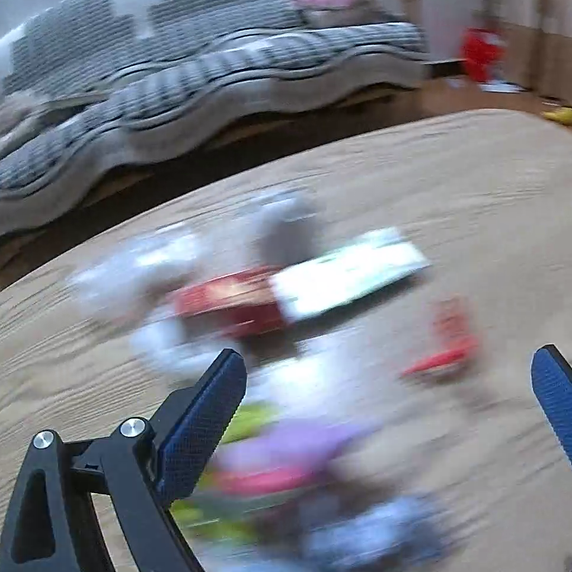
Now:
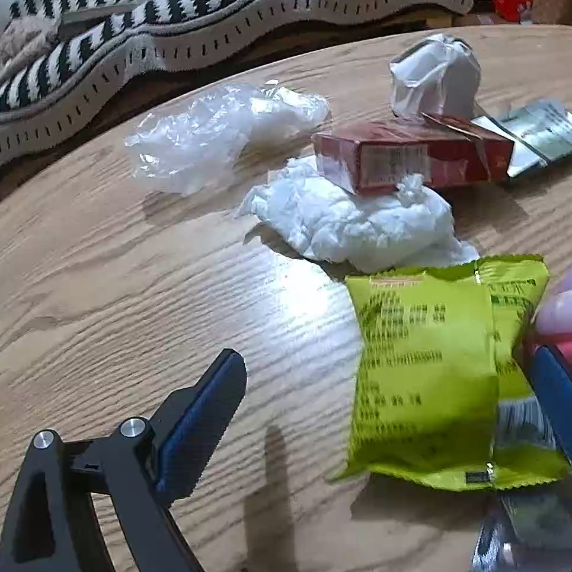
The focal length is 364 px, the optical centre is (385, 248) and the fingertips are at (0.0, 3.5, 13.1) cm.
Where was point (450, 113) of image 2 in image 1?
[271, 265]
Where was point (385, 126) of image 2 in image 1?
[208, 291]
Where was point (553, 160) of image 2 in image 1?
[358, 298]
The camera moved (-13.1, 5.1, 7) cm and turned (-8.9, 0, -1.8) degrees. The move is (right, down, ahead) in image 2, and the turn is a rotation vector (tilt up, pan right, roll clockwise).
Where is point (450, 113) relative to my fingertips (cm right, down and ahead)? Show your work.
Match in image 1: (271, 265)
Lens distortion: small
With the camera's turn undone = (271, 265) rotated by (8.9, 0, 1.8) degrees = (271, 205)
Disparity in x = 271 - 450 = -179 px
Pixels from centre = 271 - 385 = -114 px
Depth = (focal length * move right - pixels from centre * move ahead) / disparity = (364 * (-13.1) - (-114) * 7) / (-179) = (-4768.4 - (-798)) / (-179) = -3970.4 / (-179) = 22.2 cm
Right of the camera ~ 4.2 cm
Down from the camera ~ -8.7 cm
Offset = (right, down, depth) - fingertips = (4.2, -8.7, 22.2) - (0.0, 3.5, 13.1) = (4.2, -12.2, 9.1) cm
Would closing now pinch that exact spot? no
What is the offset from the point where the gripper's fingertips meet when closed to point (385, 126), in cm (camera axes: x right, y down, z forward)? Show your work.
Match in image 1: (208, 291)
Lens distortion: too large to triangulate
Depth by eye ~ 18.3 cm
Right of the camera ~ 0.0 cm
Down from the camera ~ -6.4 cm
Offset = (right, down, depth) - fingertips = (0.0, -6.4, 18.3) - (0.0, 3.5, 13.1) = (0.0, -9.9, 5.2) cm
Would closing now pinch that exact spot? no
